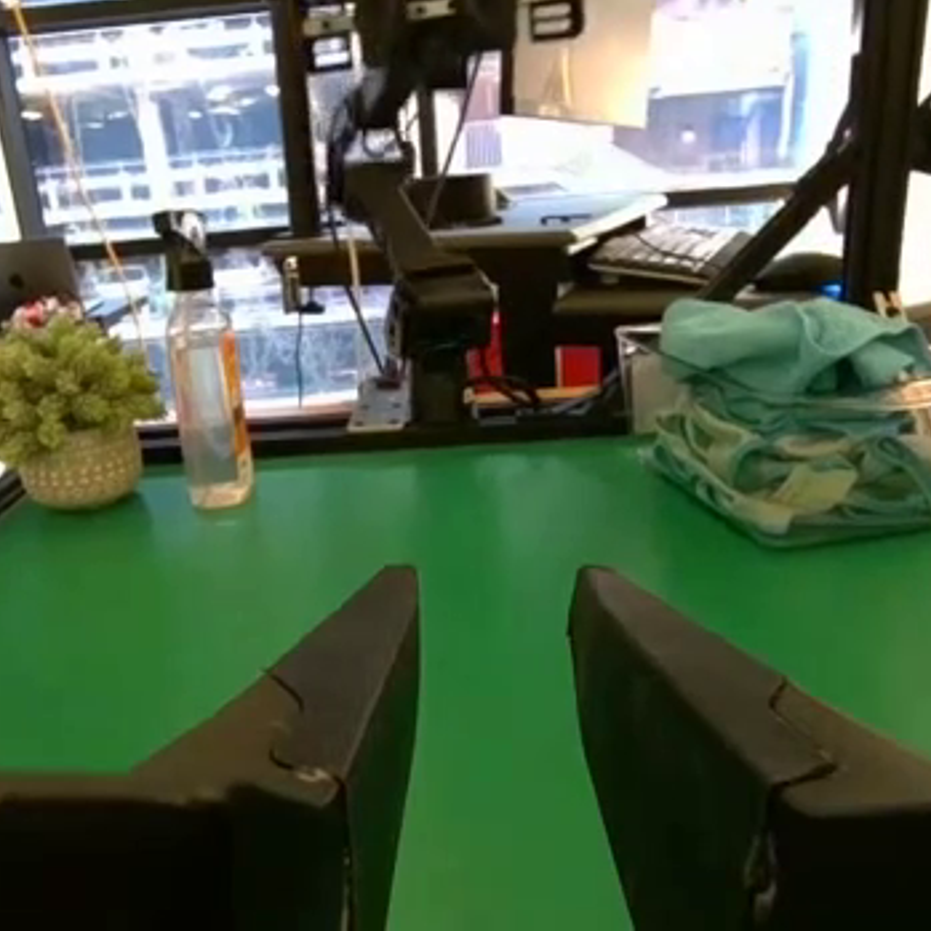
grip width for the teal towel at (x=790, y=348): 5.3 centimetres.
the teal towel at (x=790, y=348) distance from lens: 49.6 centimetres.
